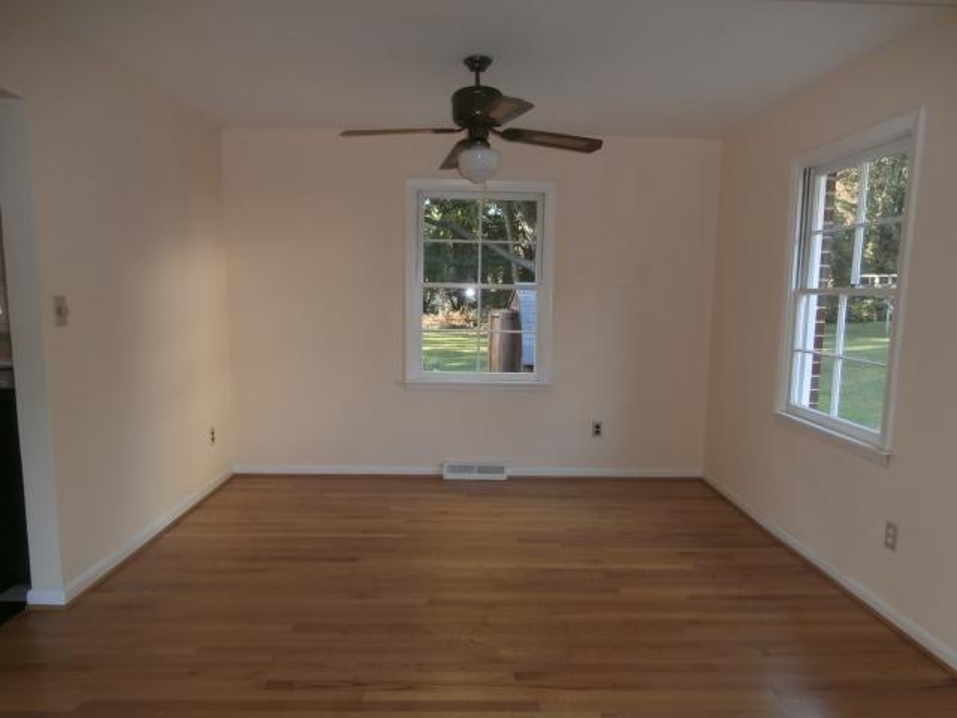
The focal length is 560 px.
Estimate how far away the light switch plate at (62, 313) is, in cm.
240.0
